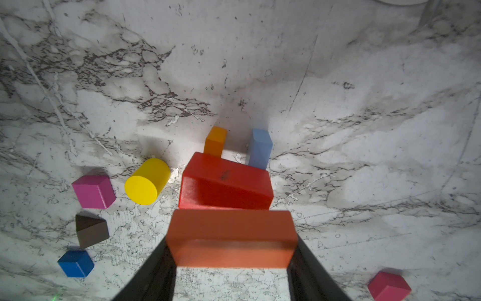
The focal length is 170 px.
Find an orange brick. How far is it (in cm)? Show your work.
Location: (213, 238)
Edge pixels: (166, 238), (297, 239)
Apparent span = √((297 − 166)² + (239 − 238)²) = 131 px
True span ≈ 6.0 cm
Depth = focal length × true span / apparent span = 170 × 6.0 / 131 = 7.8 cm
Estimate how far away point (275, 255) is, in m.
0.081
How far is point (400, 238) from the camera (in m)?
0.186
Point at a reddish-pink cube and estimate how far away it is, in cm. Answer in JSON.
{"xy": [92, 187], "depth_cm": 17.1}
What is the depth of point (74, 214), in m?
0.210
